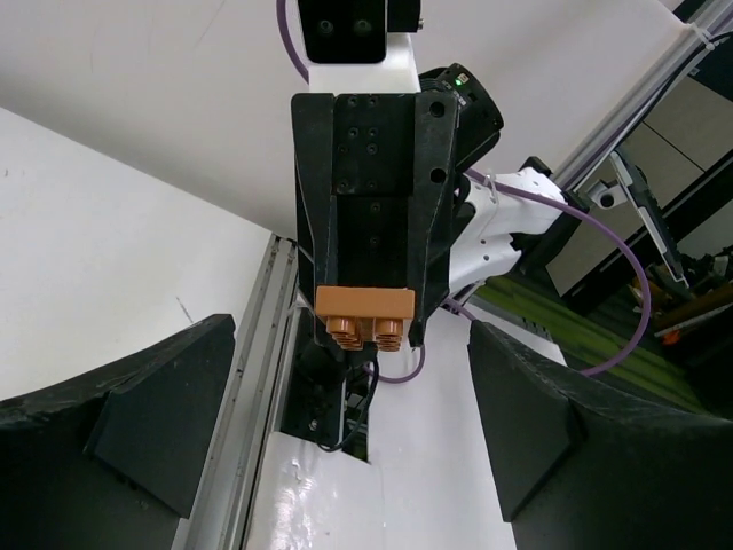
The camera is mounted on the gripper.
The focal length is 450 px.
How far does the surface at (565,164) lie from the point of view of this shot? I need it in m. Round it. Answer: 0.68 meters.
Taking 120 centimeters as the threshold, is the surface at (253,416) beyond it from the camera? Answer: No.
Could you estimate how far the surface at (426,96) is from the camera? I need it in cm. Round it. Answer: 21 centimeters.
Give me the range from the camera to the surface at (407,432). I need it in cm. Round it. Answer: 60 centimeters.
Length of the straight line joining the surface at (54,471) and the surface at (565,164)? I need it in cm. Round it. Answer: 74 centimeters.
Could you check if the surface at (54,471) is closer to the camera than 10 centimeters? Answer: Yes.
